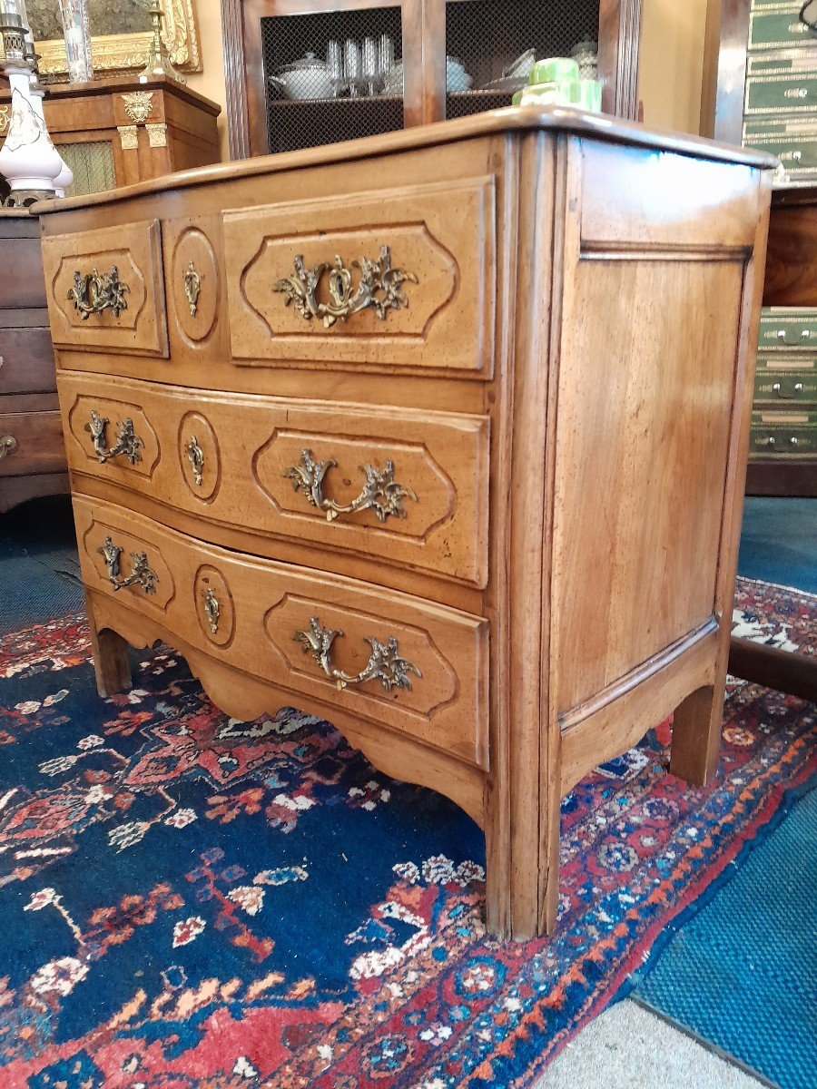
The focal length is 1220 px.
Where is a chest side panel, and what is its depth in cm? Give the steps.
Position in the image: (644, 408)
Edge pixels: (615, 682), (666, 156)
Span in pixels = √((666 − 615)² + (682 − 156)²) = 528 px
Actual span ≈ 66.8 cm
Depth = focal length × actual span ÷ span in pixels = 1220 × 66.8 ÷ 528 = 154.3 cm
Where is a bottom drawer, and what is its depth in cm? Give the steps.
Position in the image: (300, 626)
Edge pixels: (77, 534), (486, 704)
Span in pixels = √((486 − 77)² + (704 − 534)²) = 443 px
Actual span ≈ 60.6 cm
Depth = focal length × actual span ÷ span in pixels = 1220 × 60.6 ÷ 443 = 166.9 cm
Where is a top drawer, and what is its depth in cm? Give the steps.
Position in the image: (367, 279)
Edge pixels: (228, 289), (496, 271)
Span in pixels = √((496 − 228)² + (289 − 271)²) = 269 px
Actual span ≈ 31.8 cm
Depth = focal length × actual span ÷ span in pixels = 1220 × 31.8 ÷ 269 = 144.2 cm
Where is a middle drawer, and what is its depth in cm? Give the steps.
Position in the image: (293, 466)
Edge pixels: (64, 417), (486, 508)
Span in pixels = √((486 − 64)² + (508 − 417)²) = 432 px
Actual span ≈ 56.5 cm
Depth = focal length × actual span ÷ span in pixels = 1220 × 56.5 ÷ 432 = 159.6 cm
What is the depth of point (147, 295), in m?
1.795
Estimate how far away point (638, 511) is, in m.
1.565
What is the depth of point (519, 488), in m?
1.382
